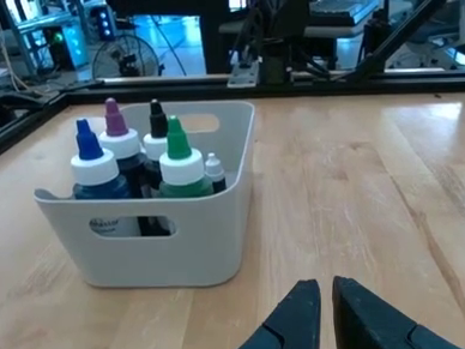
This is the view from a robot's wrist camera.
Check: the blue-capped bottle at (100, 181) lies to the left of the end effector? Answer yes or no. yes
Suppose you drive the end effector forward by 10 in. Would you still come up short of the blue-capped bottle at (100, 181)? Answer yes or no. no
